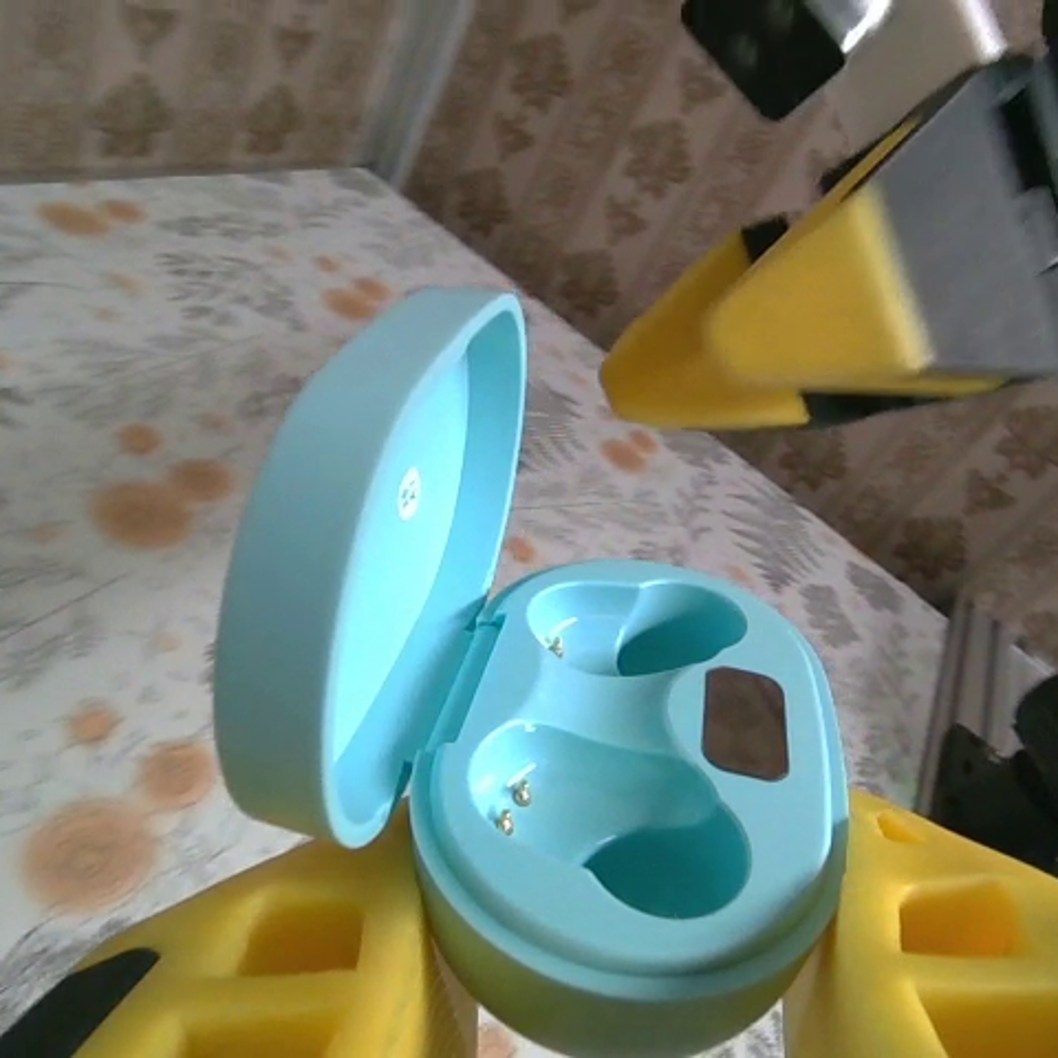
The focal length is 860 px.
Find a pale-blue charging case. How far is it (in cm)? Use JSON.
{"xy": [360, 682], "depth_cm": 7.3}
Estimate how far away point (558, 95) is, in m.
0.80
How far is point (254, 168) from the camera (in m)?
0.75
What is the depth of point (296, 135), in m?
0.79
